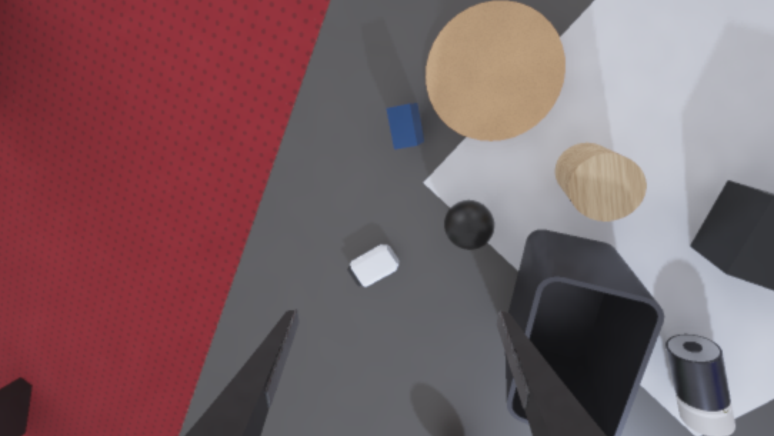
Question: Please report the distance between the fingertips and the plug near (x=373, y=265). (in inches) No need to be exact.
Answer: 6 in

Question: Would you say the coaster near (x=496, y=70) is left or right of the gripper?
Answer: Right

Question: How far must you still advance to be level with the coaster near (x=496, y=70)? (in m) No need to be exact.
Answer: 0.16 m

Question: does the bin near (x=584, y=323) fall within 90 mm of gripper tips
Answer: No

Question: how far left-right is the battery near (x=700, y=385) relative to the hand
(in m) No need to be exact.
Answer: Right: 0.21 m

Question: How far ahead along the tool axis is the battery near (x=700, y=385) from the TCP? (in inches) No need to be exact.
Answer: 2 in

